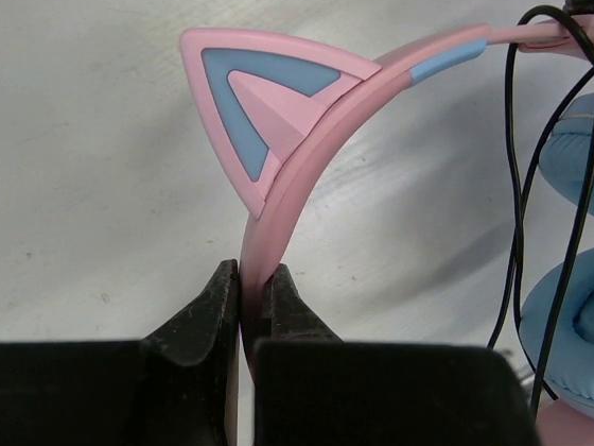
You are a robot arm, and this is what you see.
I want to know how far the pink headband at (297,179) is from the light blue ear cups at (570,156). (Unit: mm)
114 mm
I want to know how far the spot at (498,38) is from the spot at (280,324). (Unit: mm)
89 mm
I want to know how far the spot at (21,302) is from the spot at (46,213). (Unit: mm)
53 mm
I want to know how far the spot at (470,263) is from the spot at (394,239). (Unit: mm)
57 mm
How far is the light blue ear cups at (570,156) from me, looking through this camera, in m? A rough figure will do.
0.16 m
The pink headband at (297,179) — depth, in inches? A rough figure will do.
4 in
